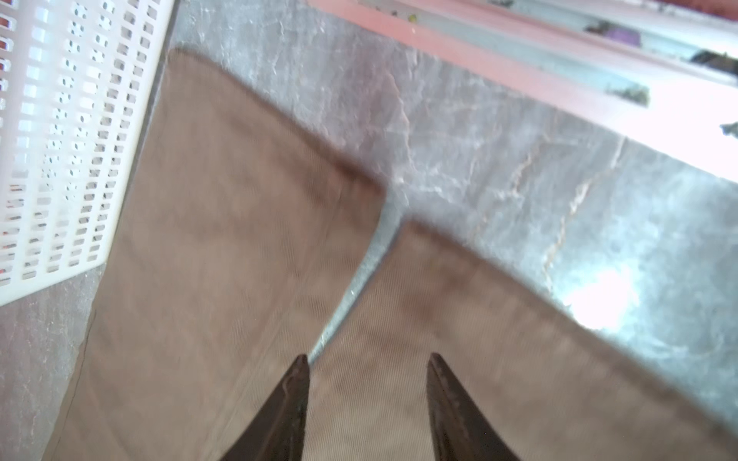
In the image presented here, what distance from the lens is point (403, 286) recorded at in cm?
15.3

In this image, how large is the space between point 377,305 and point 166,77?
25.0 centimetres

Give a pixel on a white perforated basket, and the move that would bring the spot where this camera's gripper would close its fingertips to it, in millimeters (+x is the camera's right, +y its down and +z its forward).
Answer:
(60, 140), offset (-210, -105, 86)

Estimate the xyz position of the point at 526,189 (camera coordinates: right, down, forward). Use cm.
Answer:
(7.9, -1.6, 12.7)

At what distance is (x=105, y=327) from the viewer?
0.918ft

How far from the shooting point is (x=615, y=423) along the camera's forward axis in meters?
0.118

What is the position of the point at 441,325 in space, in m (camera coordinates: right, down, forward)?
(0.043, 0.053, 0.146)

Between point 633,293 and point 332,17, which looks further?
point 332,17

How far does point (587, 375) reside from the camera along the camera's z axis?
0.121 metres

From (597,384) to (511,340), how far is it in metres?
0.038

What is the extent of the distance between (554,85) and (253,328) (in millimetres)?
240

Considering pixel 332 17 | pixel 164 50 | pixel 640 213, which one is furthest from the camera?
pixel 164 50

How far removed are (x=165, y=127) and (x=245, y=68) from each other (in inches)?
3.86

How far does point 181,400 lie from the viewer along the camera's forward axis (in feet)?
0.771

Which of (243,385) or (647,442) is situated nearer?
(647,442)

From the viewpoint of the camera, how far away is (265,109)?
18.5cm

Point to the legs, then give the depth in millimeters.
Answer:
(311, 269), 176 millimeters

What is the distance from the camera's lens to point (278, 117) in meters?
0.181

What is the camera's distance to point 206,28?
0.203 meters
